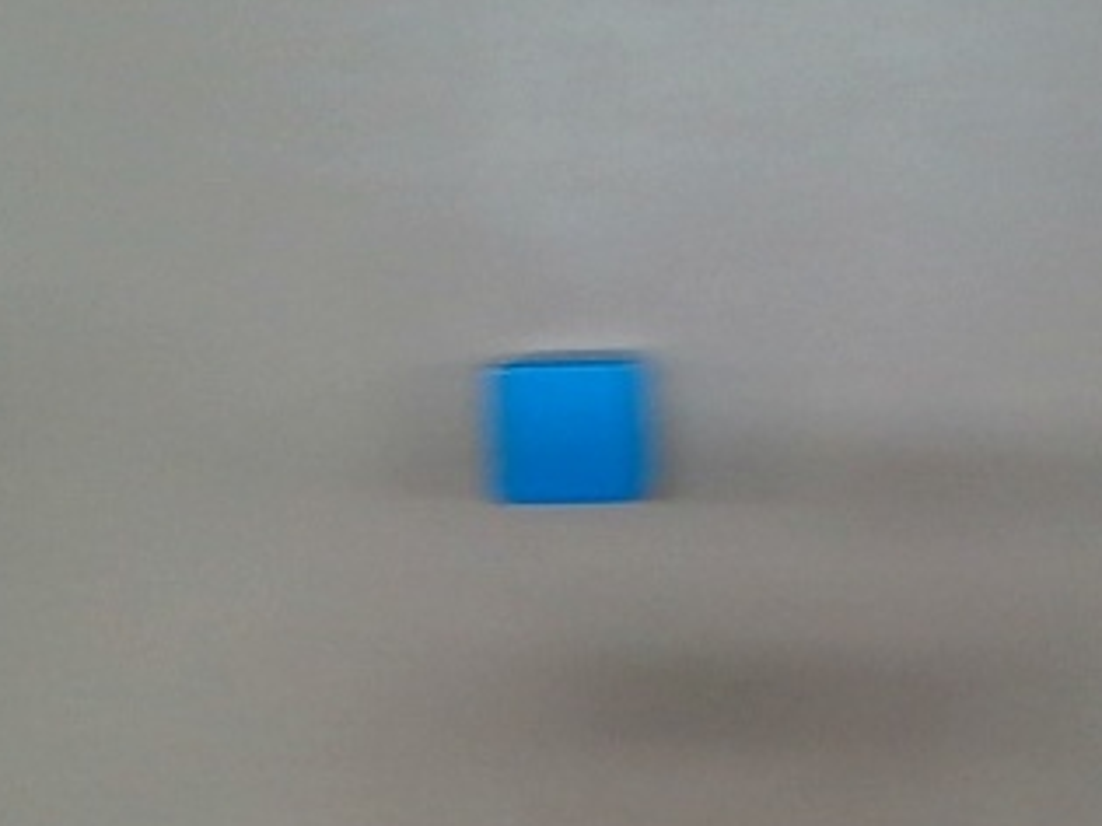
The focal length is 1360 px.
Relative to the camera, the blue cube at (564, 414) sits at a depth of 46.9 cm.
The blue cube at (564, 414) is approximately 5.8 cm in width.
